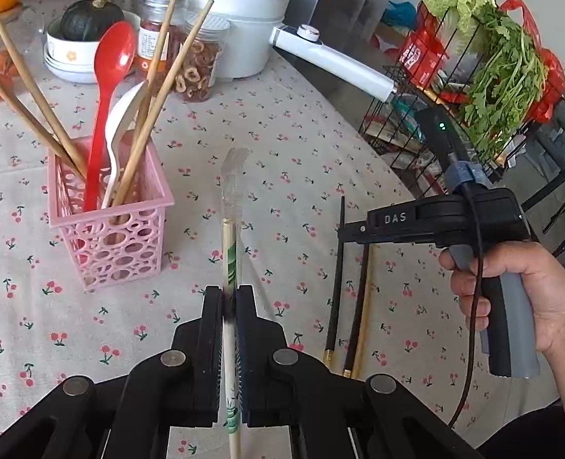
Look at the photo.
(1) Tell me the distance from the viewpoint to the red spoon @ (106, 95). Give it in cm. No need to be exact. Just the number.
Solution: 17
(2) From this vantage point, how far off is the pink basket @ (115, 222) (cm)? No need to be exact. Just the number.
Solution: 18
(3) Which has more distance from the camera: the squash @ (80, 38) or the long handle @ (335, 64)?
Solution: long handle
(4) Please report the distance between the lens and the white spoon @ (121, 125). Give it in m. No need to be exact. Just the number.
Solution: 0.18
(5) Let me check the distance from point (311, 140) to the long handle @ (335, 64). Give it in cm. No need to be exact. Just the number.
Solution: 13
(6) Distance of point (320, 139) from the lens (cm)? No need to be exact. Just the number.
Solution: 46
